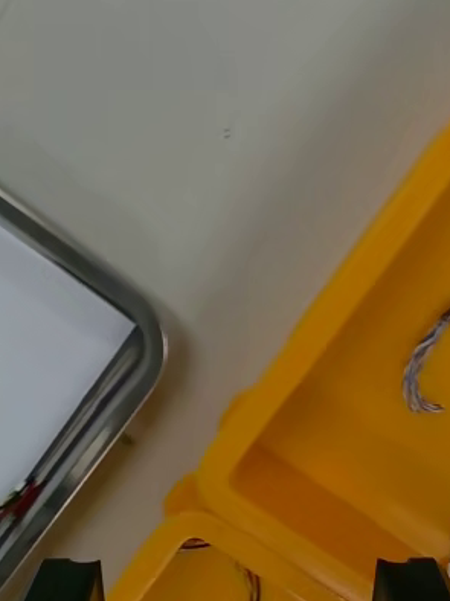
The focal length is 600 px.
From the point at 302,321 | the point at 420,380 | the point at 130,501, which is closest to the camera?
the point at 302,321

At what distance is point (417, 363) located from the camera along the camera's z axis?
347mm

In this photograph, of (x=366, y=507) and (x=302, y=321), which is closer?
(x=302, y=321)

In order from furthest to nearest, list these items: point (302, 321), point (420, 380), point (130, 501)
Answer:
point (130, 501) → point (420, 380) → point (302, 321)

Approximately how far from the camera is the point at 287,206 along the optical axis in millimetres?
340

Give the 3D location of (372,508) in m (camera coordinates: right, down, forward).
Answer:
(0.090, 0.127, 0.367)

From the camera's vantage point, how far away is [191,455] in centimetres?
37.0

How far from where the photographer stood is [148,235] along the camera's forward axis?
348 mm

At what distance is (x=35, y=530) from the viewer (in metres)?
0.349

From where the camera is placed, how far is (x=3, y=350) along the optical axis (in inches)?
14.18

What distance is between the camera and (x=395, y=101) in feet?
1.070

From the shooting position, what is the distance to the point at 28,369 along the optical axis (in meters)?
0.362

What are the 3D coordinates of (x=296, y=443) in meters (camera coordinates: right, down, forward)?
(0.043, 0.085, 0.363)

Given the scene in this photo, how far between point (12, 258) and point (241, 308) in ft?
0.445

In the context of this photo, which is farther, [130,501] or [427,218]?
[130,501]

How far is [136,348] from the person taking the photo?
347 millimetres

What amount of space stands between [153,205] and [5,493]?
0.200 m

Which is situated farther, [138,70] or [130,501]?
[130,501]

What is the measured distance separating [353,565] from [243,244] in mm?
181

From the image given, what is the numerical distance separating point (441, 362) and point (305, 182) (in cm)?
13.1

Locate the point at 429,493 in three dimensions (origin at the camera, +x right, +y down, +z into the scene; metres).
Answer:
(0.124, 0.117, 0.363)

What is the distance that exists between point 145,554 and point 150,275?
0.492 feet

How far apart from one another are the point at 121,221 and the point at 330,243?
12.0 cm
